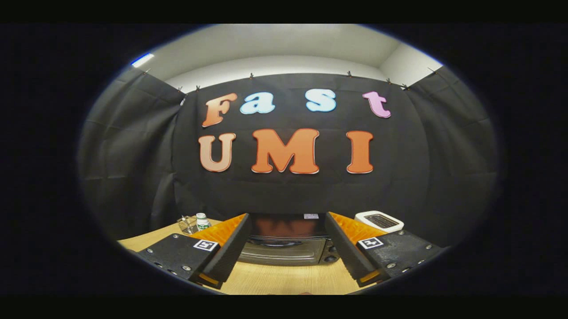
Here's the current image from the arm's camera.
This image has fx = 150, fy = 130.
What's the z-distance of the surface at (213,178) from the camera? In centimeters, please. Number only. 80.4
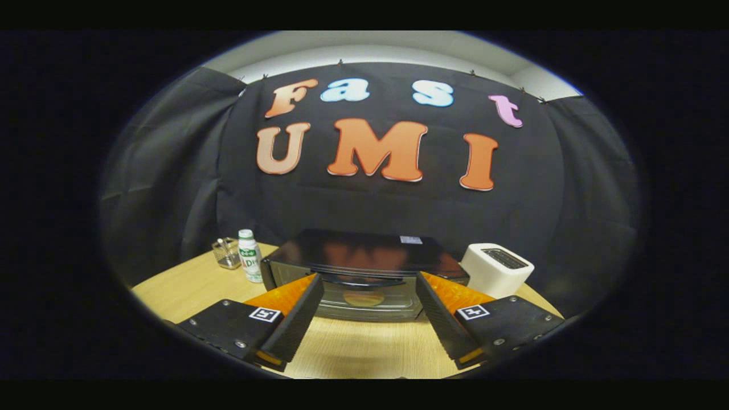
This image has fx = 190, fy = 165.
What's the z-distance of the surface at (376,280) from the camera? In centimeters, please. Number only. 27.9
